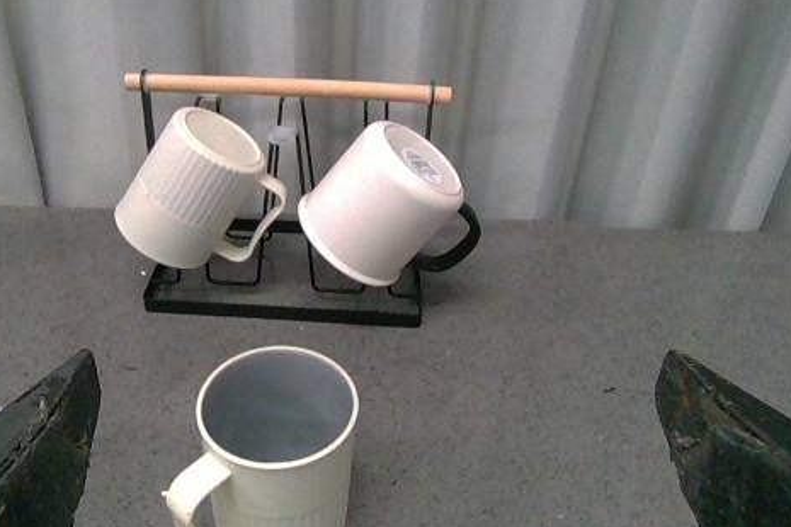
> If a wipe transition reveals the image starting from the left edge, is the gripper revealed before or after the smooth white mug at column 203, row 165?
After
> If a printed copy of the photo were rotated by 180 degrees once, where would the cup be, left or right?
Right
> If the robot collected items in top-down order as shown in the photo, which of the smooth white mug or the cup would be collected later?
The cup
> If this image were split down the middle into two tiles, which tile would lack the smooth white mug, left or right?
Right
